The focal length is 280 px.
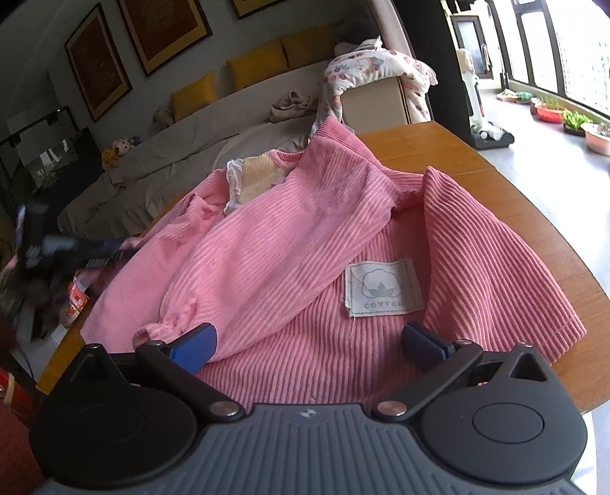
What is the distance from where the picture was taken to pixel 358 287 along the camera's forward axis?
189 mm

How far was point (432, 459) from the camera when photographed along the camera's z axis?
4.2 cm

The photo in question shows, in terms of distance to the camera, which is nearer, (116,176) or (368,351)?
(368,351)

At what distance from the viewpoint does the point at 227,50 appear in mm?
1490

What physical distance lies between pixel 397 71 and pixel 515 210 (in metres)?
0.80

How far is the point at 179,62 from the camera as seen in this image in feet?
5.16

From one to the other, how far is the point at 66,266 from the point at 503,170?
1.76 meters

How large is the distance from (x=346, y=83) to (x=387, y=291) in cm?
85.9

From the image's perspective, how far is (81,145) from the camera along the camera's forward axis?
200.4cm

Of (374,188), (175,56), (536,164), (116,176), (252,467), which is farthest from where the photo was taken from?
(116,176)

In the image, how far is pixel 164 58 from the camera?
1.55m

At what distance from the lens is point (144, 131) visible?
6.422ft

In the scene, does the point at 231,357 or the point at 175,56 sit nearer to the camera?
the point at 231,357

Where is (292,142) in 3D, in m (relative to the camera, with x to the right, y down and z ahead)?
(-0.060, -0.451, 1.042)

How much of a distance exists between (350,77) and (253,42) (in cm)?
116.5

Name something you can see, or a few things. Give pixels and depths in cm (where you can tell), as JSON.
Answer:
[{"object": "floral garment", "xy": [366, 65], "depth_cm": 76.4}, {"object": "pink ribbed garment", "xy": [290, 236], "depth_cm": 23.5}, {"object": "beige sofa", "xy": [183, 152]}, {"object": "round wooden table", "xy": [477, 156], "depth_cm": 30.4}]

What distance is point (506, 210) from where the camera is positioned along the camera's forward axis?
20.8cm

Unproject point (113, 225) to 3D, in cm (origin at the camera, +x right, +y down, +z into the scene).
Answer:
(-129.1, -22.1, 155.8)
